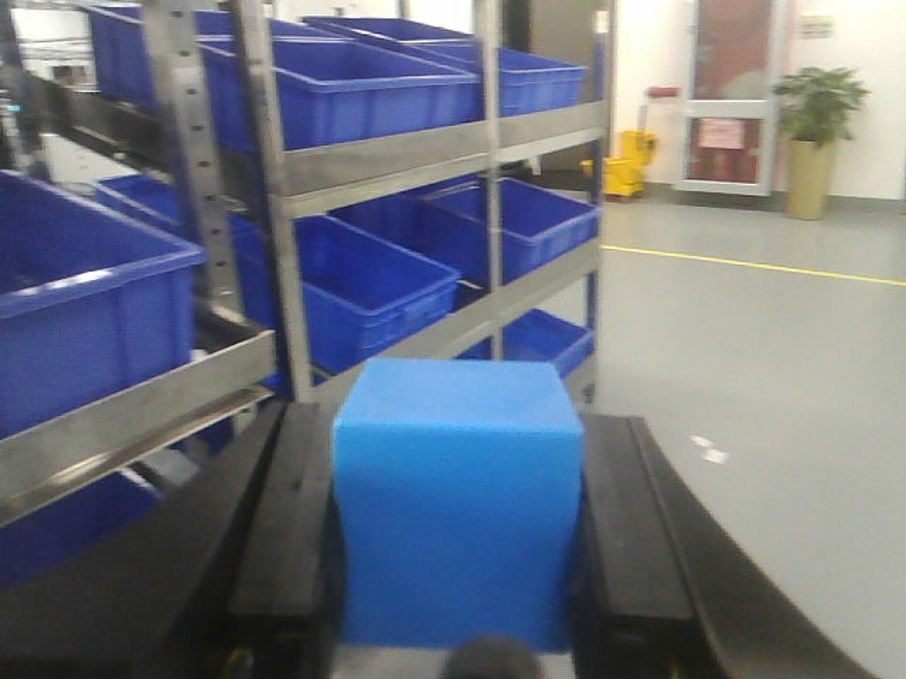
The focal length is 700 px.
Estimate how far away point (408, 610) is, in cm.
10.2
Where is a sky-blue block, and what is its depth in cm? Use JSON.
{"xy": [457, 453], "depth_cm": 9.4}
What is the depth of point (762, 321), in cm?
296.1
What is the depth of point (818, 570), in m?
1.543
